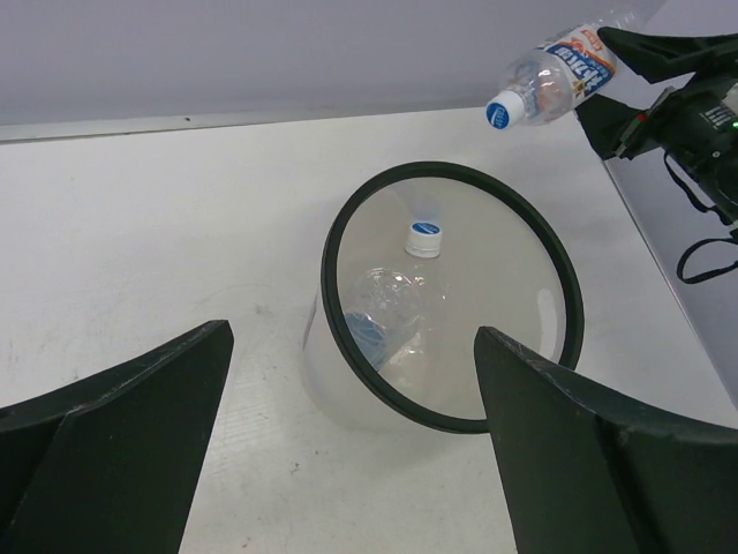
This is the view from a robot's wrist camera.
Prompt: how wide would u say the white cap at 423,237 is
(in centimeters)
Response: 2.8 cm

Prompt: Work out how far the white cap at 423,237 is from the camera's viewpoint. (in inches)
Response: 15.3 in

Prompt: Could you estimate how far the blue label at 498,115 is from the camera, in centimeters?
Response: 41.2 cm

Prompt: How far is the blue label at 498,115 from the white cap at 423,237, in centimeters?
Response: 13.6 cm

